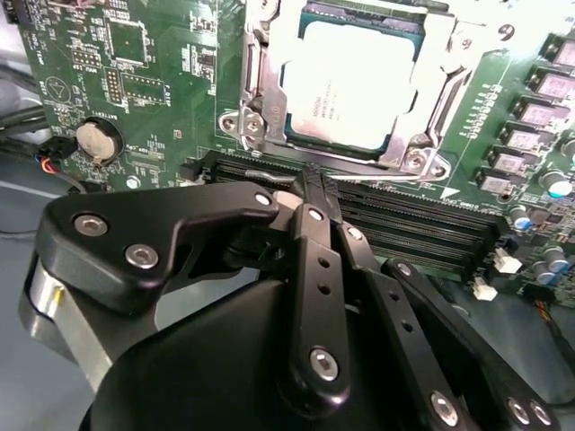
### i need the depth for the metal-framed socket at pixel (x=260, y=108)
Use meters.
0.147

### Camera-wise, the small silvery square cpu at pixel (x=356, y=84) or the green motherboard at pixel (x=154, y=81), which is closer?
small silvery square cpu

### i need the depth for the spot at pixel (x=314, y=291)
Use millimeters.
79

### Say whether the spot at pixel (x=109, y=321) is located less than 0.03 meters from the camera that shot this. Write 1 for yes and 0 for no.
0

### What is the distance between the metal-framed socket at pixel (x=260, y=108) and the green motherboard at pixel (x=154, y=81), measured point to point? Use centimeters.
5.0

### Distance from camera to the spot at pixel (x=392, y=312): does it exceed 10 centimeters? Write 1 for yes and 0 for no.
0

